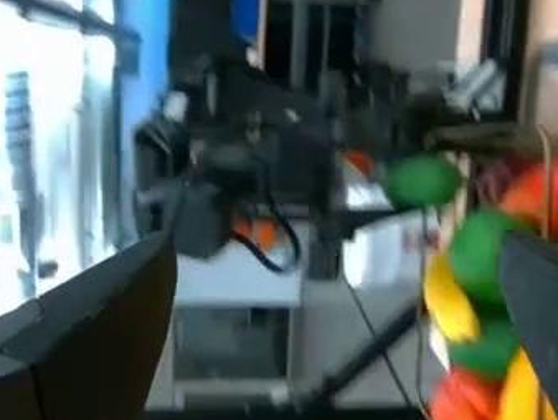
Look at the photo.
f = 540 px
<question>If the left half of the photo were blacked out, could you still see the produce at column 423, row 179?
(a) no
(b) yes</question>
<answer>b</answer>
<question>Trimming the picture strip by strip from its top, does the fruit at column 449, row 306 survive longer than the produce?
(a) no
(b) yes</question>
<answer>b</answer>
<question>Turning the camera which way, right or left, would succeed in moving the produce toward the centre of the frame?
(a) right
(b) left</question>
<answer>a</answer>
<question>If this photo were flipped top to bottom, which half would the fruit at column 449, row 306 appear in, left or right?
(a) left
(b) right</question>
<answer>b</answer>
